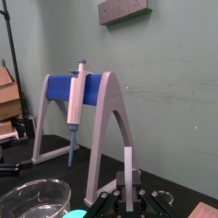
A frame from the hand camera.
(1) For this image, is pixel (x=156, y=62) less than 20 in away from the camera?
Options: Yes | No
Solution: No
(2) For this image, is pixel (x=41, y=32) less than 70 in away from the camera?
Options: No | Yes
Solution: Yes
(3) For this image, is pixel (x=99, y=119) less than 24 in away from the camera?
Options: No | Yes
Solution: Yes
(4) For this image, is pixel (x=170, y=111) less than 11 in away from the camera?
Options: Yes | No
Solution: No
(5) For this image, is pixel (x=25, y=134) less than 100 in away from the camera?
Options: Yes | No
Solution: Yes
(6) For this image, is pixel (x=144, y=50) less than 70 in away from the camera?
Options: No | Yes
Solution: Yes
